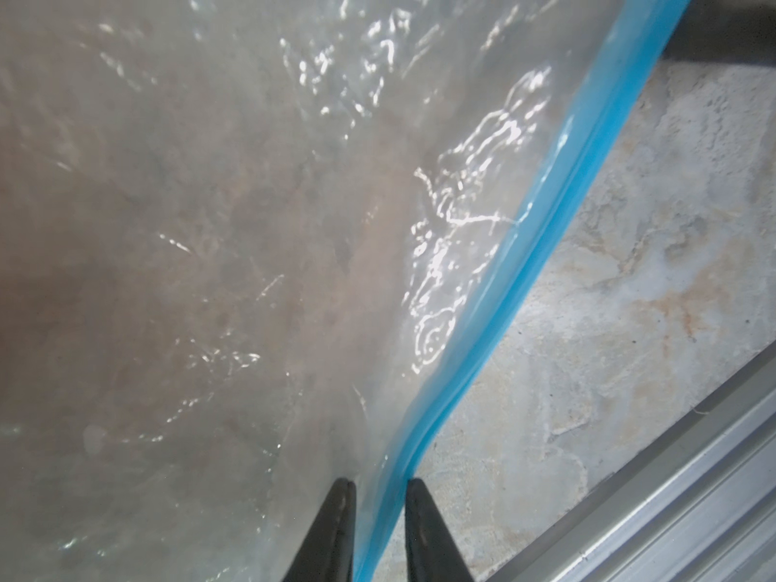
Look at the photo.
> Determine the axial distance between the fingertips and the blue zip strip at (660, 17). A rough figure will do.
8 cm.
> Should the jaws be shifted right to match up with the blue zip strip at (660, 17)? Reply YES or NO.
YES.
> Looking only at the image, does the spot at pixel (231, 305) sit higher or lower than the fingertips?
Higher.
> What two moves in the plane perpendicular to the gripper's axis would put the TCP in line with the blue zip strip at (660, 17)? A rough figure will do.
Right 10 cm; up 12 cm.
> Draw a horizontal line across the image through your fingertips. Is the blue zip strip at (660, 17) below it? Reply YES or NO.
NO.
